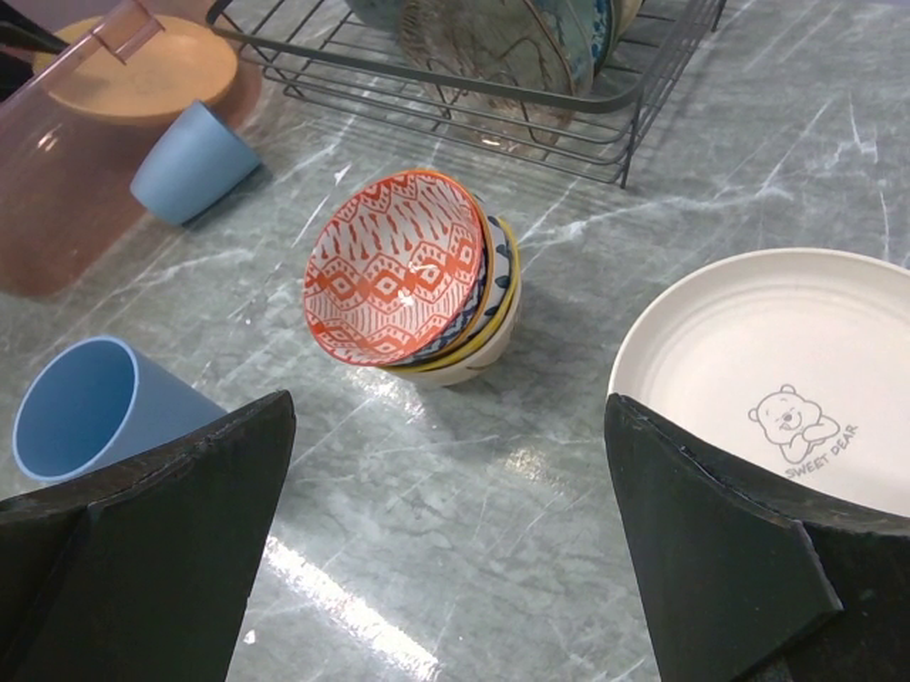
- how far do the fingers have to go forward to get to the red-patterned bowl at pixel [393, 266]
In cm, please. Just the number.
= 18.8
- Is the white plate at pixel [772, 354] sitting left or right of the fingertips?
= right
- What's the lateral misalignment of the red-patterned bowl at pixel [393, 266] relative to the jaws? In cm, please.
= left by 4.3
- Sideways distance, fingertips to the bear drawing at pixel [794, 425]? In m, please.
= right by 0.183
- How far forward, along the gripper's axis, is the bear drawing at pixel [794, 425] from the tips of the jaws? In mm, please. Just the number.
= 76
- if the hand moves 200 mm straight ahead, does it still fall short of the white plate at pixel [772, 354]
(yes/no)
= No
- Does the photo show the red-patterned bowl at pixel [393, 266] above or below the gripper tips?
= Above
